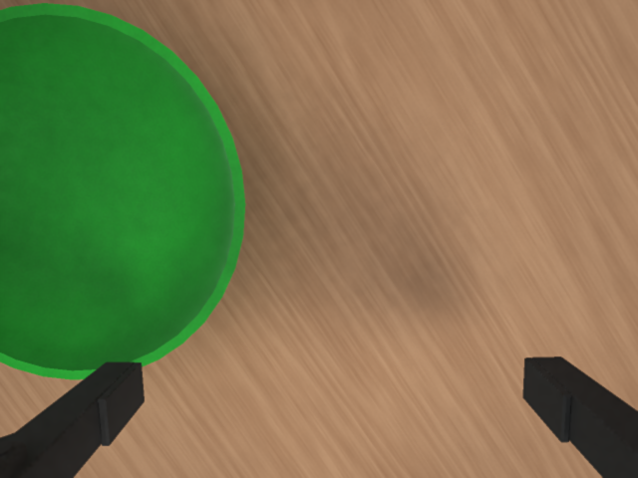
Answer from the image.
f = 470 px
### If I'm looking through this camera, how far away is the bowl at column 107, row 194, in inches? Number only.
6.3

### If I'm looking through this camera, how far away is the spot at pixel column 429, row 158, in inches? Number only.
6.2

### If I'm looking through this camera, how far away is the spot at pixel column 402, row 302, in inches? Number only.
6.5

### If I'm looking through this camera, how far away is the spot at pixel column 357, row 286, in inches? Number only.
6.5

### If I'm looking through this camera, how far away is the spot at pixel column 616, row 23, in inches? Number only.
5.8

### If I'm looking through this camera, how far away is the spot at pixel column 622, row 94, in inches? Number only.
5.9

